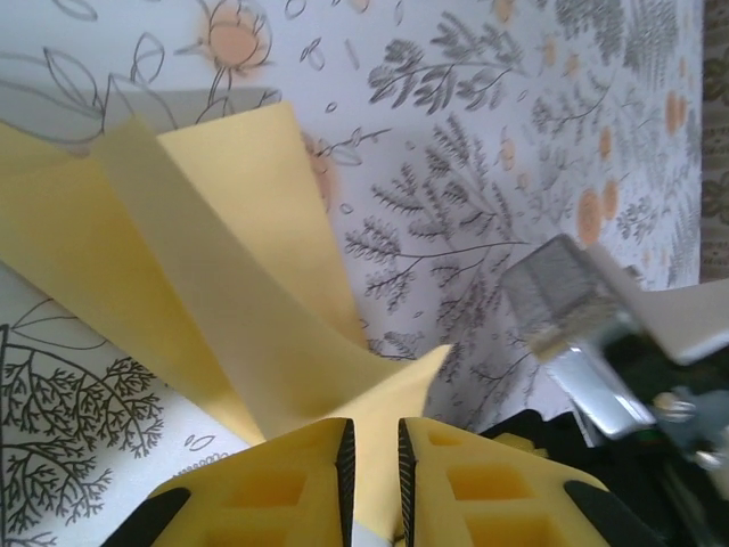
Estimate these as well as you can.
**Question:** Estimate how far the table at (x=478, y=171) lies from the grey metal block at (x=570, y=319) in the physical scene.
**Answer:** The 3D distance between the grey metal block at (x=570, y=319) and the table at (x=478, y=171) comes to 0.102 m.

**Question:** Estimate how far point (x=514, y=99) lies from point (x=9, y=254) in the physical scene.
**Answer:** The 3D distance between point (x=9, y=254) and point (x=514, y=99) comes to 0.197 m.

**Question:** Estimate how far point (x=239, y=203) lies from point (x=293, y=101) in the physical scene.
**Answer:** The 3D distance between point (x=293, y=101) and point (x=239, y=203) comes to 0.033 m.

